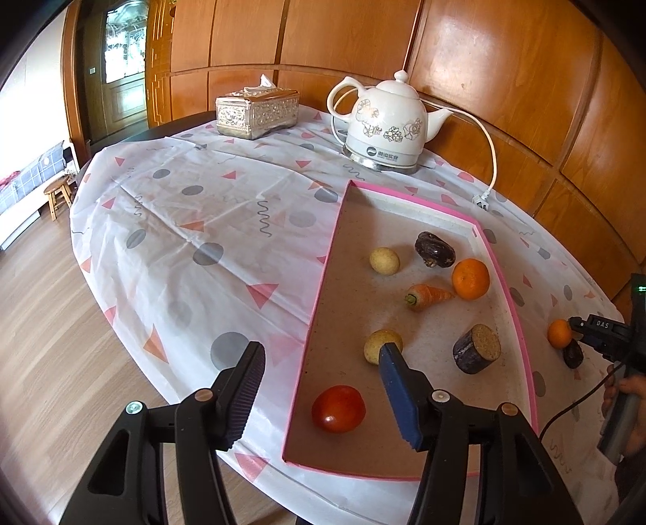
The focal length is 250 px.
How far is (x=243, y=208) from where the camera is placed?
0.269 metres

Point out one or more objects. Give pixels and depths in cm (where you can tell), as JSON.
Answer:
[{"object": "silver tissue box", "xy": [256, 110], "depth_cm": 39.7}, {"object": "pink-rimmed tray", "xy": [521, 323]}, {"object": "dark fruit", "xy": [435, 249], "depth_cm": 22.0}, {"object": "white kettle", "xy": [384, 125], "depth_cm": 34.2}, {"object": "carrot", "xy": [425, 297], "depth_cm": 19.0}, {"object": "tomato", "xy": [338, 408], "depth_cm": 12.0}]

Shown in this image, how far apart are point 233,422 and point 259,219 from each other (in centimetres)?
22.5

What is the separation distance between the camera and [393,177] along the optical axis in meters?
0.383

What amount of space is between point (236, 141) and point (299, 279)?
1.230 ft

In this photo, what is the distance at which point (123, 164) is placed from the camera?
326mm

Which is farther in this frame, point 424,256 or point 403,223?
point 403,223

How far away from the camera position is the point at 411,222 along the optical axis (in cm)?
29.4

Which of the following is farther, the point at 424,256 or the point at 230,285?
the point at 424,256

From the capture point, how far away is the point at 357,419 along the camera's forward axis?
0.120 meters

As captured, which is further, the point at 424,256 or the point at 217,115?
the point at 217,115

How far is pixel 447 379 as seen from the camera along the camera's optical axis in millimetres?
164

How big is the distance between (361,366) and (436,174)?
45.2cm

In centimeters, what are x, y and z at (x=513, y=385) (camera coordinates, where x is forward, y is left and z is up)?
(15.3, -16.8, -9.1)

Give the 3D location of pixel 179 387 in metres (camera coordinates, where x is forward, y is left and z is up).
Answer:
(0.156, 0.109, -0.082)

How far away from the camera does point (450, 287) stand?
0.229 m

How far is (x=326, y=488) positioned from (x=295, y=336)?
11.3 cm

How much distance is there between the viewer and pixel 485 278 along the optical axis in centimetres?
19.8
